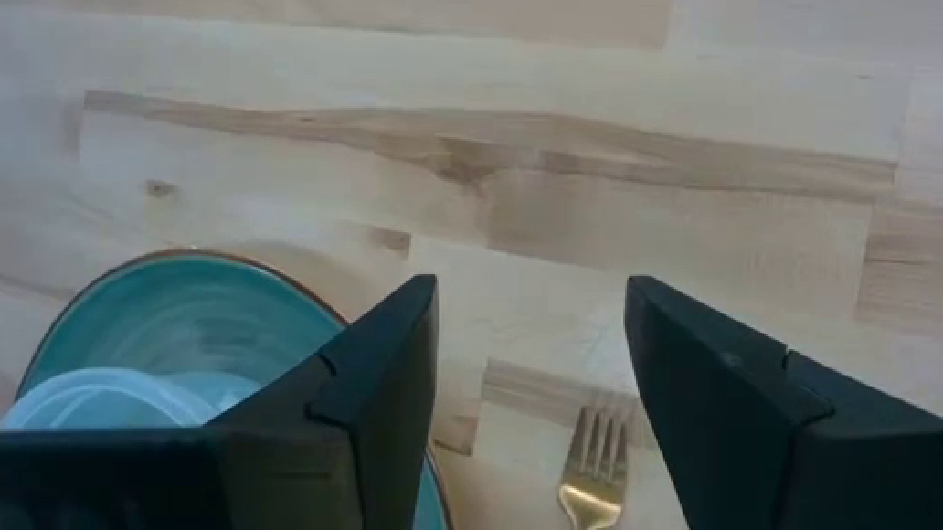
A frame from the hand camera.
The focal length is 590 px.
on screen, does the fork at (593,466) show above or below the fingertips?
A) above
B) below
B)
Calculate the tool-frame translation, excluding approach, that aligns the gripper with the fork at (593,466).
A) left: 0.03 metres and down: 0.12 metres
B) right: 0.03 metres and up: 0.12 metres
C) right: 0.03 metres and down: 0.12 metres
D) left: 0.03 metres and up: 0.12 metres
C)
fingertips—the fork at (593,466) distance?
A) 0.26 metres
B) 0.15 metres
B)
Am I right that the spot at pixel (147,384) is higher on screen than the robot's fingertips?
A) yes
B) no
B)
